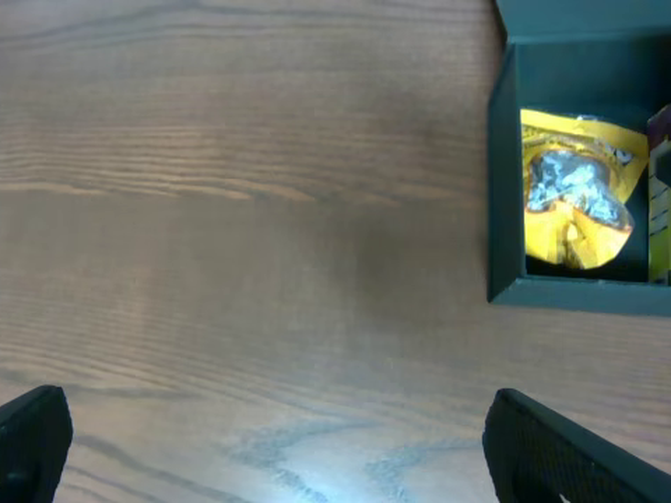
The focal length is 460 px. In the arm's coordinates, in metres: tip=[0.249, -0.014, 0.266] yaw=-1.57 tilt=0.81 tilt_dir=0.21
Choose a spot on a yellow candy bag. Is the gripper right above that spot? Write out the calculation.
Yellow candy bag: pixel (585, 159)
Going straight down, the gripper lands at: (345, 410)
Gap right in the image ≈ 0.177 m
Gap up in the image ≈ 0.168 m
Image right, in the arm's axes = (cos(yaw), sin(yaw)) = (cos(-1.57), sin(-1.57)) = (0.001, -1.000)
Image up, in the arm's axes = (-sin(yaw), cos(yaw)) = (1.000, 0.001)
Move = gap right · image right + gap up · image up = 0.177 · (0.001, -1.000) + 0.168 · (1.000, 0.001) = (0.168, -0.177) m
Target = tip + move = (0.249, -0.014) + (0.168, -0.177) = (0.417, -0.191) m
Distance to move = √(0.168² + (-0.177)²) = 0.244 m
Lined up (within 0.02 m)? 0.244 ≥ 0.02, so no
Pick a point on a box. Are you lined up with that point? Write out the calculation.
Box: pixel (600, 56)
Going straight down, the gripper lands at: (345, 410)
Gap right in the image ≈ 0.199 m
Gap up in the image ≈ 0.247 m
Image right, in the arm's axes = (cos(yaw), sin(yaw)) = (cos(-1.57), sin(-1.57)) = (0.001, -1.000)
Image up, in the arm's axes = (-sin(yaw), cos(yaw)) = (1.000, 0.001)
Move = gap right · image right + gap up · image up = 0.199 · (0.001, -1.000) + 0.247 · (1.000, 0.001) = (0.247, -0.199) m
Target = tip + move = (0.249, -0.014) + (0.247, -0.199) = (0.496, -0.213) m
Distance to move = √(0.247² + (-0.199)²) = 0.317 m
Lined up (within 0.02 m)? 0.317 ≥ 0.02, so no
